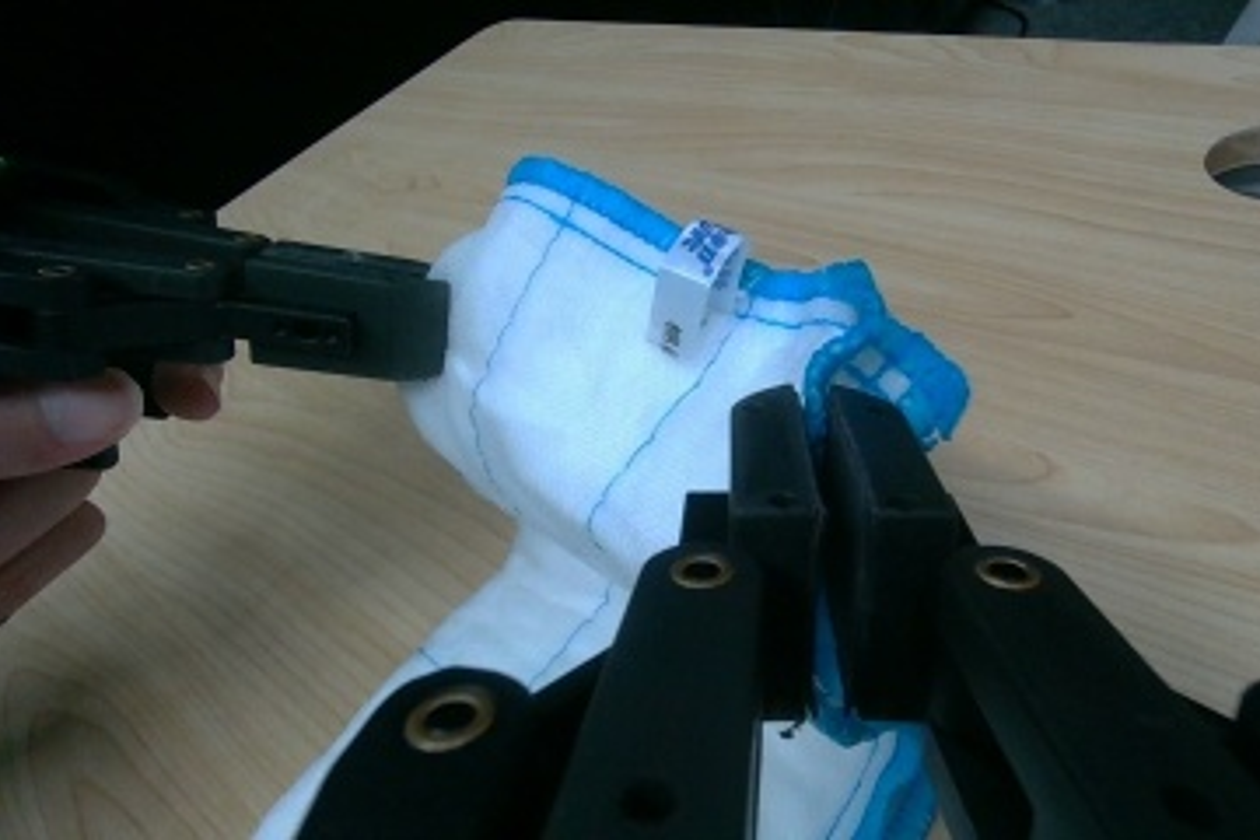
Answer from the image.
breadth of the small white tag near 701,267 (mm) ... 12
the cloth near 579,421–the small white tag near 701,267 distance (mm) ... 38
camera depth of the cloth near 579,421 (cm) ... 14
